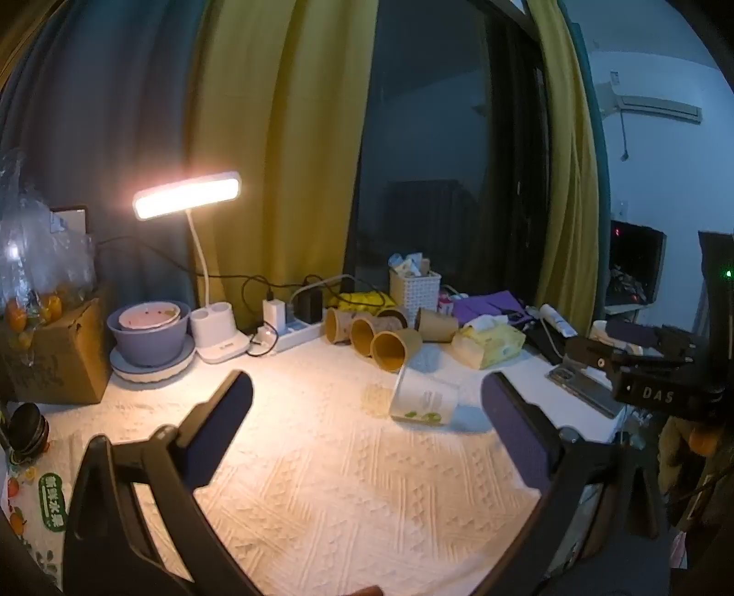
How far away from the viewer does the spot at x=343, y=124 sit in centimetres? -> 47.6 centimetres
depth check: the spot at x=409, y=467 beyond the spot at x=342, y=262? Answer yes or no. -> no
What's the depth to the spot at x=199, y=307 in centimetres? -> 48.4 centimetres
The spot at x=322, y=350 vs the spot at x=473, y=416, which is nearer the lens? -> the spot at x=473, y=416
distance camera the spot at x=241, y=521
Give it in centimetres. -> 17.8 centimetres
